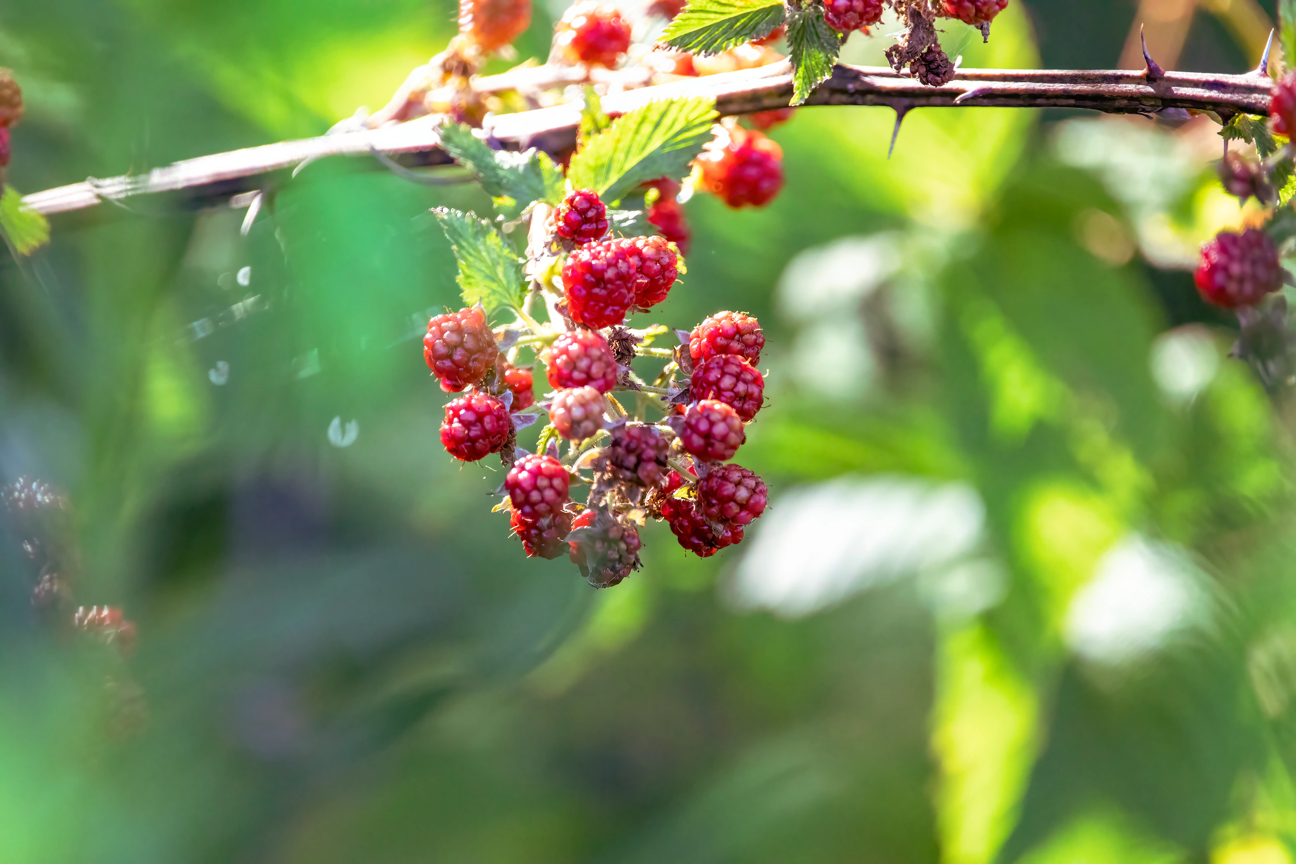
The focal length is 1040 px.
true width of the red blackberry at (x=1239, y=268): 1.7 cm
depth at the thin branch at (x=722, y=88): 23.0 cm
